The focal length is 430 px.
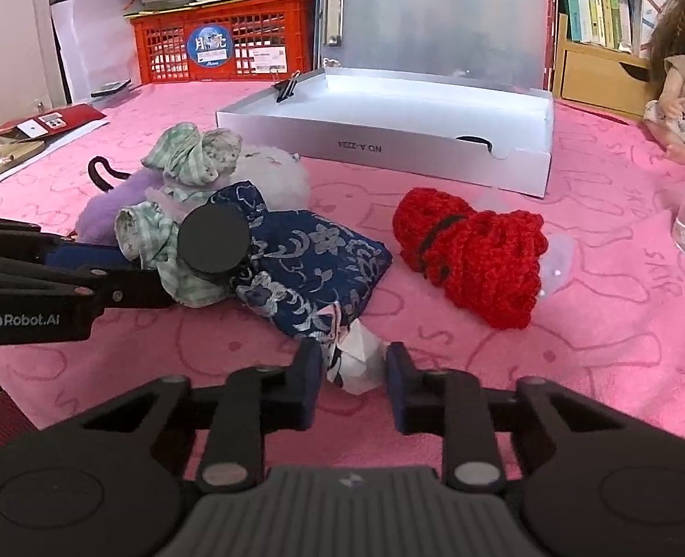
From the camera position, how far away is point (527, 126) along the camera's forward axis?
0.413 meters

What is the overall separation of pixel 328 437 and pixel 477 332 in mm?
85

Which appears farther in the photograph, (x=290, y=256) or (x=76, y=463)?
(x=290, y=256)

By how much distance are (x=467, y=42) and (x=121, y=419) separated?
60.1 centimetres

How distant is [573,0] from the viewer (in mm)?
454

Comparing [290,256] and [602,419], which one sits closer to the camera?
[602,419]

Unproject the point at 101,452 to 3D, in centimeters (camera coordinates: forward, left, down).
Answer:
(5.8, 3.9, 2.9)

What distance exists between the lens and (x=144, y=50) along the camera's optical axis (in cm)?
69.6

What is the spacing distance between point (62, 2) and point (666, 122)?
3.063 ft

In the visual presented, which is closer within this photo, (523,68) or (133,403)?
(133,403)

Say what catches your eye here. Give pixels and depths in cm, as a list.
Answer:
- purple plush (98, 214): 21.7 cm

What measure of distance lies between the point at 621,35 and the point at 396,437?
2.124ft

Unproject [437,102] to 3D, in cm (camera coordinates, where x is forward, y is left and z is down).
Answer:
(47.5, -11.3, -20.9)

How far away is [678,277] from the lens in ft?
0.697

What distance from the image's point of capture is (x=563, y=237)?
25.2 cm

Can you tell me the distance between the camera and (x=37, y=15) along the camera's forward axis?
48.4cm

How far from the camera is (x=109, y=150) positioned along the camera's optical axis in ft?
1.391

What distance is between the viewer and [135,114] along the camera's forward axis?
1.780 feet
